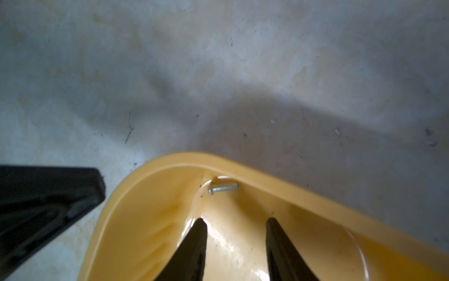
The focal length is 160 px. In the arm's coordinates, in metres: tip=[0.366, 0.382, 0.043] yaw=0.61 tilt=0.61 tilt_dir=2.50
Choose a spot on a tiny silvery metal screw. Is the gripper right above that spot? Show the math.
Tiny silvery metal screw: pixel (225, 186)
Where the gripper would land: (240, 214)
Gap right in the picture ≈ -0.011 m
Gap up in the picture ≈ 0.019 m
Picture right, in the arm's axes = (cos(yaw), sin(yaw)) = (cos(0.61), sin(0.61)) = (0.820, 0.573)
Picture up, in the arm's axes = (-sin(yaw), cos(yaw)) = (-0.573, 0.820)
Move = gap right * picture right + gap up * picture up = -0.011 * (0.820, 0.573) + 0.019 * (-0.573, 0.820) = (-0.020, 0.009) m
Target = tip + move = (0.366, 0.382) + (-0.020, 0.009) = (0.346, 0.391) m
Length of the move = sqrt((-0.020)^2 + 0.009^2) = 0.022 m
Lined up (within 0.02 m)? 0.022 >= 0.02, so no
